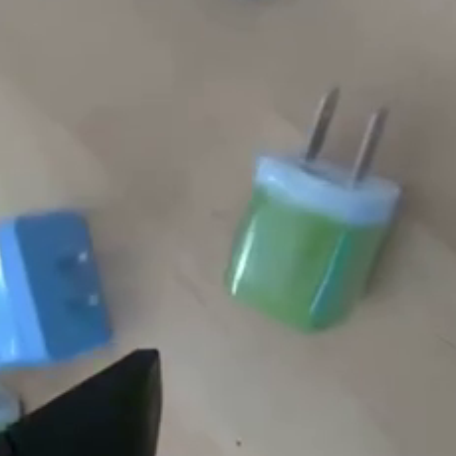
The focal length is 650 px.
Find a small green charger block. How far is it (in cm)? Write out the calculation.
Position in the image: (322, 209)
Edge pixels: (243, 223), (374, 264)
Size in pixels = sqrt((374 - 243)**2 + (264 - 223)**2) = 137 px
True size ~ 3.1 cm
Depth = focal length * true size / size in pixels = 650 * 3.1 / 137 = 14.7 cm
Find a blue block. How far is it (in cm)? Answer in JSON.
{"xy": [10, 274], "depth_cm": 19.2}
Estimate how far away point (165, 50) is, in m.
0.182
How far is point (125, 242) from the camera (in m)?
0.202
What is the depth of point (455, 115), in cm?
14.4
